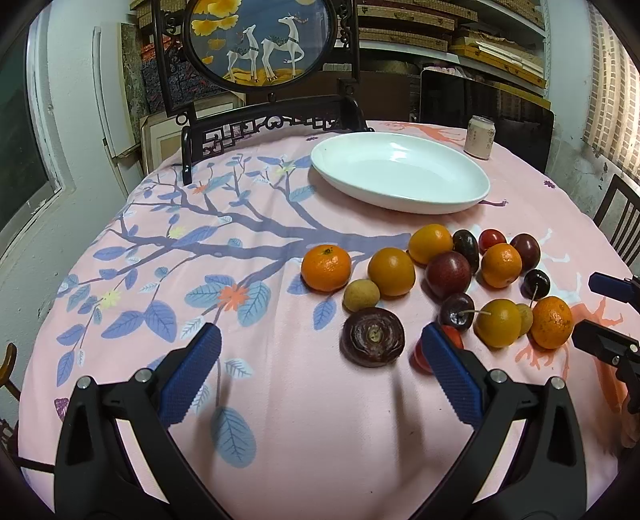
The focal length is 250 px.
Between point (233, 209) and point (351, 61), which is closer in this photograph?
point (233, 209)

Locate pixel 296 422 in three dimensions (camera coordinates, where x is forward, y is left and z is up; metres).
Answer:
(0.119, 0.014, -0.098)

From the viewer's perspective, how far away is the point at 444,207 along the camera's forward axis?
225mm

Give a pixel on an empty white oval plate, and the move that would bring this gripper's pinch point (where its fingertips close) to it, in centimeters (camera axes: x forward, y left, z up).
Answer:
(400, 176), offset (19.8, -11.6, 14.6)

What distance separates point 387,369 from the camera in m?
0.142

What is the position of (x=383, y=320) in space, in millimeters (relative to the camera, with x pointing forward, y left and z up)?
(150, -41, -42)

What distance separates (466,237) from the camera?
185 mm

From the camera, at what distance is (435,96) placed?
2.955 feet

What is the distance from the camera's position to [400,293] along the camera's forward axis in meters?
0.176

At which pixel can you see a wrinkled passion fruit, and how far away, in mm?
[372, 336], 143 mm

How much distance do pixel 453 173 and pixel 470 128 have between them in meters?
0.197

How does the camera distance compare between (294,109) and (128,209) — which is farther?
(294,109)

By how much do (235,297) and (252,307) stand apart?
0.019 m

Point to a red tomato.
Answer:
[418,353]

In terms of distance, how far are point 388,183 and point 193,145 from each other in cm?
36.4

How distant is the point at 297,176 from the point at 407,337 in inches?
10.24

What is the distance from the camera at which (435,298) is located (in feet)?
0.594

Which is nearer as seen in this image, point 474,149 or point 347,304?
point 347,304

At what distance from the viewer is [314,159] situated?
1.006ft

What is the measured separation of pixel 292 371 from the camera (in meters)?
0.144
